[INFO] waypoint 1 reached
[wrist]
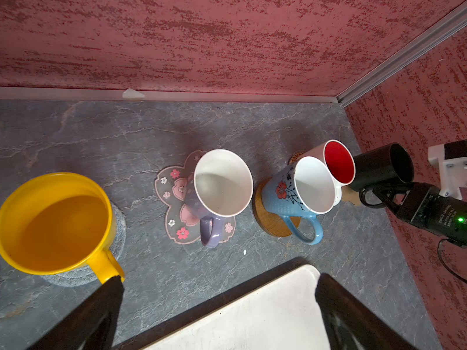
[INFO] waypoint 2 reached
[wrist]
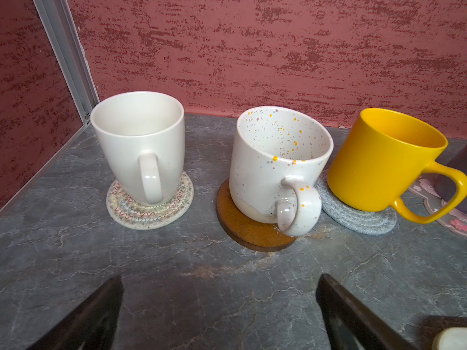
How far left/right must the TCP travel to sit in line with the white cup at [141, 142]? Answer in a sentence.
The left/right gap between the gripper fingers and the white cup at [141, 142] measures 6.3 centimetres to the left.

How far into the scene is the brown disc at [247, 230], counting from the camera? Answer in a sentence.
The estimated depth of the brown disc at [247, 230] from the camera is 21.7 centimetres.

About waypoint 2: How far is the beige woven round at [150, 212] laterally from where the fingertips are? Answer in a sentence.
The TCP must translate sideways to align with the beige woven round at [150, 212], by 8.0 centimetres to the left.

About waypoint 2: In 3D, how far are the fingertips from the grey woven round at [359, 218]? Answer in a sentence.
From the end effector fingertips to the grey woven round at [359, 218] it is 23.4 centimetres.

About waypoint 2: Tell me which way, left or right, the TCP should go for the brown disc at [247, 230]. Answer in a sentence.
With the gripper as reference, the brown disc at [247, 230] sits to the right.

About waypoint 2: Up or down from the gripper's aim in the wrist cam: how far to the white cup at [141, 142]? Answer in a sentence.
In the end effector's frame, the white cup at [141, 142]'s up/down displacement from the approach line is 3.7 centimetres up.

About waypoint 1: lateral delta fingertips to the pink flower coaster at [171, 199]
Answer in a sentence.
The left-right offset of the pink flower coaster at [171, 199] with respect to the end effector is 7.6 centimetres to the left.

